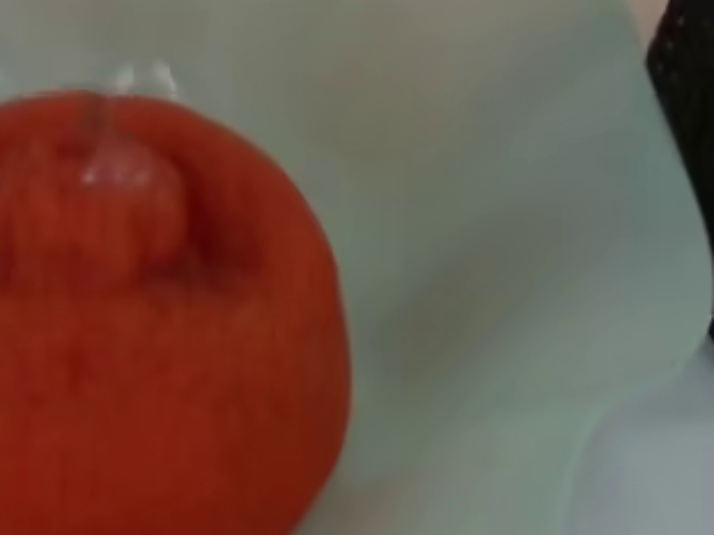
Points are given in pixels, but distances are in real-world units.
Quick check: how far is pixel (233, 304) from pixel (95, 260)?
From pixel (233, 304) to pixel (95, 260) it is 23 mm.
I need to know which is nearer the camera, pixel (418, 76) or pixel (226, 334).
Between pixel (226, 334) and pixel (418, 76), the nearer to the camera turns out to be pixel (226, 334).
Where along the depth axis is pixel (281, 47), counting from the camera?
The z-distance from the camera to pixel (281, 47) is 290 mm.
